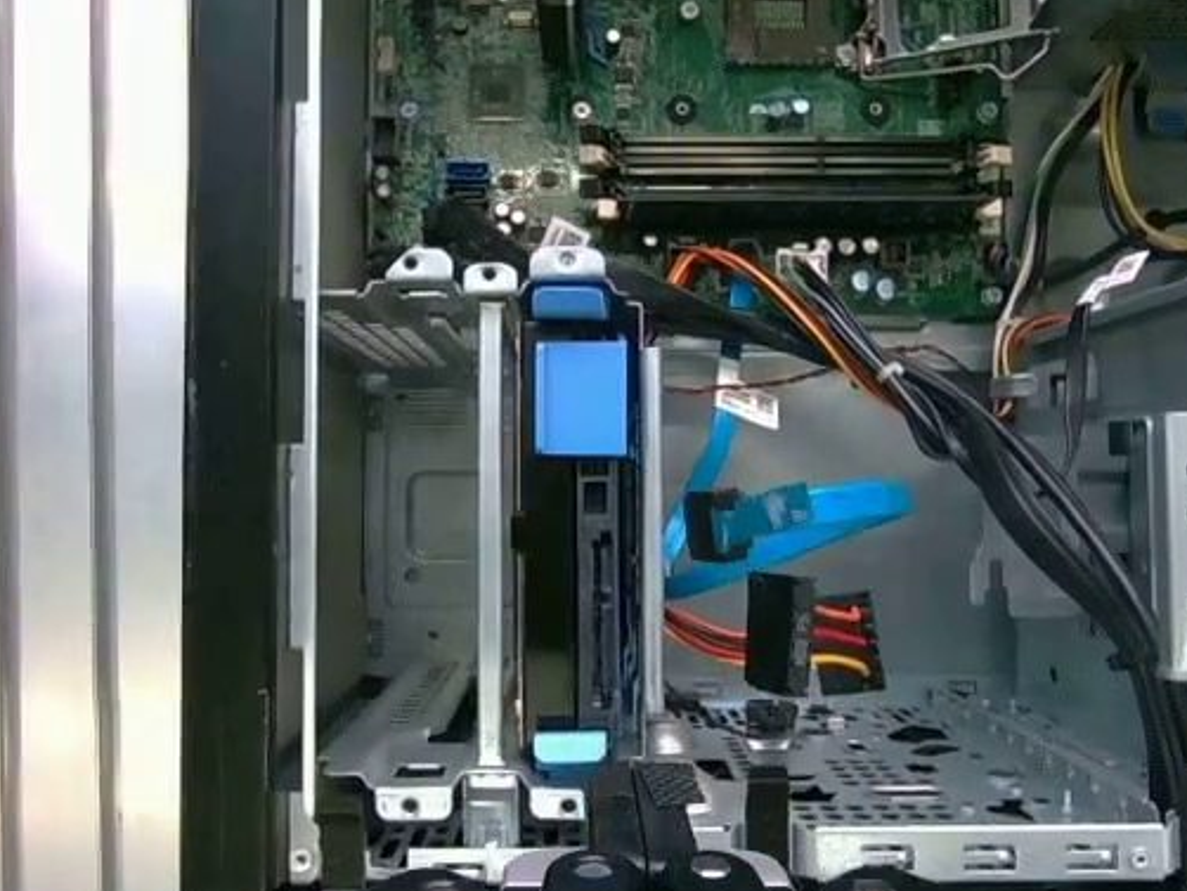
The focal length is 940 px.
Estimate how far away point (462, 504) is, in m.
0.37
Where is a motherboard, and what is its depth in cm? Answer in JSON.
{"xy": [630, 55], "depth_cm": 36.2}
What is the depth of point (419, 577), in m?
0.37
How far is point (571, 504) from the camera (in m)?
0.22
